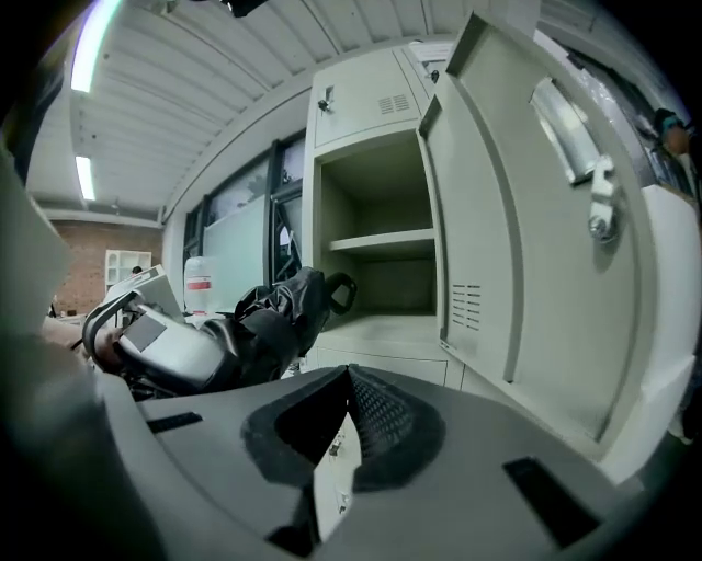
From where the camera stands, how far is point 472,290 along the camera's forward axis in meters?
0.183

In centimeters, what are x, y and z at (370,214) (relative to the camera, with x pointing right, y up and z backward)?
(7.8, 28.1, -66.7)

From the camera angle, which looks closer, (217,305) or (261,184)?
(217,305)

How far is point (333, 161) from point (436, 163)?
24.1cm

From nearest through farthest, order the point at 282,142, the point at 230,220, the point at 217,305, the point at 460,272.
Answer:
the point at 460,272, the point at 217,305, the point at 282,142, the point at 230,220

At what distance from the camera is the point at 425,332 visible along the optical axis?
1.047 feet

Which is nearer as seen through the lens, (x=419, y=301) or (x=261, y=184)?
(x=419, y=301)

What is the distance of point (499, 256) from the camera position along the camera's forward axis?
131 mm

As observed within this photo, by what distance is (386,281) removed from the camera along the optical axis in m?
0.664

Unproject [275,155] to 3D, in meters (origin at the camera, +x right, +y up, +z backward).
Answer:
(-0.746, 1.241, -1.319)

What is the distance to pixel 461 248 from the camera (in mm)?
205

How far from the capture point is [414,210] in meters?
0.603

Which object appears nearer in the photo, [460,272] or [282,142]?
[460,272]

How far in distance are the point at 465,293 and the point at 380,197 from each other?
0.507m

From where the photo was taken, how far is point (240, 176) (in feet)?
5.258

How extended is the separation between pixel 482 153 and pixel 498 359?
0.218 metres

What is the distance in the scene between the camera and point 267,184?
1337 mm

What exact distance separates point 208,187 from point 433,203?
10.096 ft

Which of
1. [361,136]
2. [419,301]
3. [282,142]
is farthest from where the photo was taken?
[282,142]

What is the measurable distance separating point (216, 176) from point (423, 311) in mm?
2816

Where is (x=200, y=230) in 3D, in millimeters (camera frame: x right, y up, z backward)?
(-2350, 779, -1985)

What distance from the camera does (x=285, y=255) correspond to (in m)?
1.441

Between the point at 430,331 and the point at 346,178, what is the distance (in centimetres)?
46.4
